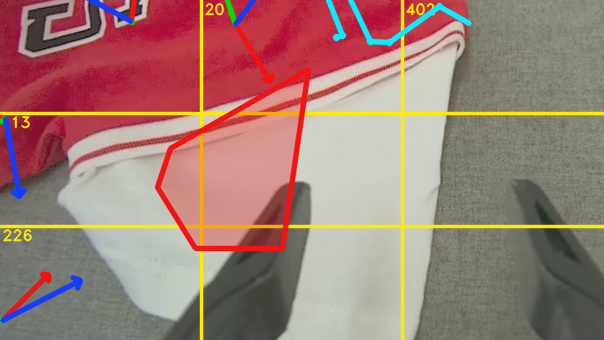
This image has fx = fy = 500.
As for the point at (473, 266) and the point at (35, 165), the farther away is the point at (35, 165).
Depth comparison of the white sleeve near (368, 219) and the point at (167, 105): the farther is the point at (167, 105).
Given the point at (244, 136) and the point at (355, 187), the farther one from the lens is the point at (244, 136).
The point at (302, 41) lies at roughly 0.220m from the camera.
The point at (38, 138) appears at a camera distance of 0.230m.
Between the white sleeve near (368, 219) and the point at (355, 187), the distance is 0.013m.
